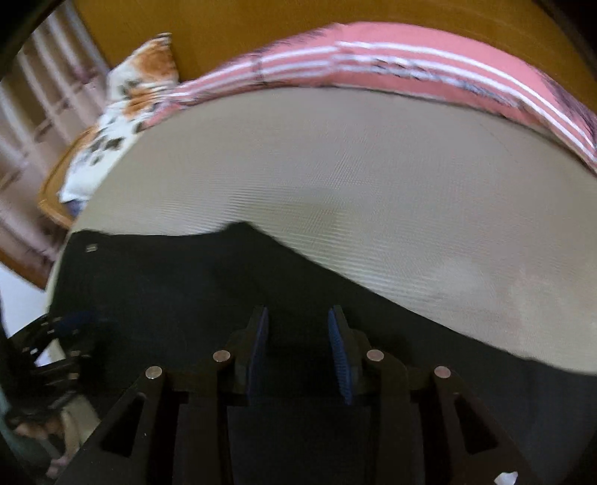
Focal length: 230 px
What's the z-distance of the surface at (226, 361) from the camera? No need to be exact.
Approximately 8 cm.
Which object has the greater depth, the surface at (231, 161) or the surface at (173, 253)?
I think the surface at (231, 161).
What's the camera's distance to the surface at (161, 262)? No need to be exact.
Close to 18 cm.
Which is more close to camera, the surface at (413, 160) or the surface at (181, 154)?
Going with the surface at (413, 160).
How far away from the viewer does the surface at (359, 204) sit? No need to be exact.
Around 18 cm.
